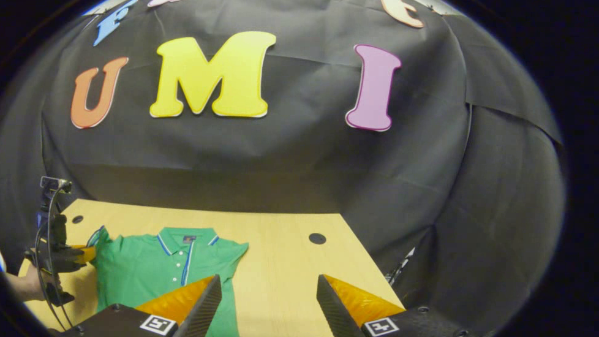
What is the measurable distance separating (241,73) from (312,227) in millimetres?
554

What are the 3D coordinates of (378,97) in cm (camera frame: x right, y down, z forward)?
(23.3, -23.8, 50.9)

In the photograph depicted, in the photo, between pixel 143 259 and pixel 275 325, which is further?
pixel 143 259

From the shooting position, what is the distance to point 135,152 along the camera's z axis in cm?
43.8

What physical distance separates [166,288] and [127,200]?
45.7 cm

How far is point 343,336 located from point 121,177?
0.724m

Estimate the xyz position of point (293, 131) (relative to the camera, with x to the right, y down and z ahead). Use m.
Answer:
(-0.015, -0.112, 0.516)

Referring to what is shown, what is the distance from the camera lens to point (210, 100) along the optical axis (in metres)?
0.455

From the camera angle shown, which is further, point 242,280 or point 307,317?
point 242,280

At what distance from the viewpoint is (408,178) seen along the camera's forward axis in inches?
24.09

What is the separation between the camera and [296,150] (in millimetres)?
539

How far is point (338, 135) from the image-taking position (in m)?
0.544

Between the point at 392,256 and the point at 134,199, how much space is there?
1.053m

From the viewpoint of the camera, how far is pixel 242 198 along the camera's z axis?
0.586 meters

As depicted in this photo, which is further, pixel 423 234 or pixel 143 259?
pixel 423 234

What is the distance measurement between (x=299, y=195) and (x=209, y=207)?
302 mm

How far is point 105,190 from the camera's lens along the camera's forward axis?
449 millimetres

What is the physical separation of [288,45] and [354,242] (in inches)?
26.72

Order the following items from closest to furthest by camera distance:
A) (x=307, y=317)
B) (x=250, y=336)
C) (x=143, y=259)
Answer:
(x=250, y=336)
(x=307, y=317)
(x=143, y=259)

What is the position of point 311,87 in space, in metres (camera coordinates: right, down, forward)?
(0.038, -0.245, 0.486)

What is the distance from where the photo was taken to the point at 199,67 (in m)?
0.421

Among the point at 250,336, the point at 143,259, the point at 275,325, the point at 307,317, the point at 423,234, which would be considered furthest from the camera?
the point at 423,234

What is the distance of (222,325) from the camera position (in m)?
0.210
